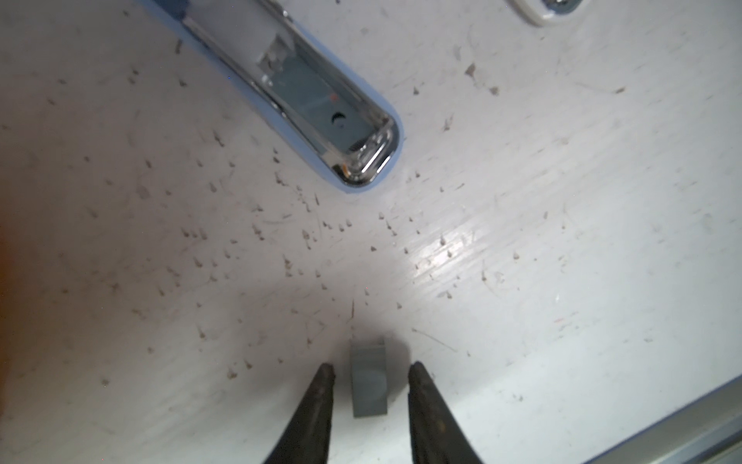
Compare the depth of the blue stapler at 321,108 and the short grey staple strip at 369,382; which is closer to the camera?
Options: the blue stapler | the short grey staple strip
the blue stapler
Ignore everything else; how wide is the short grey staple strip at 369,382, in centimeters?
1.3 centimeters.
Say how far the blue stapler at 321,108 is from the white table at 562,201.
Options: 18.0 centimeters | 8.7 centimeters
8.7 centimeters
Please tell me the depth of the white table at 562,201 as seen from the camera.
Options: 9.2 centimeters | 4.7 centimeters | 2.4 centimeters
9.2 centimeters
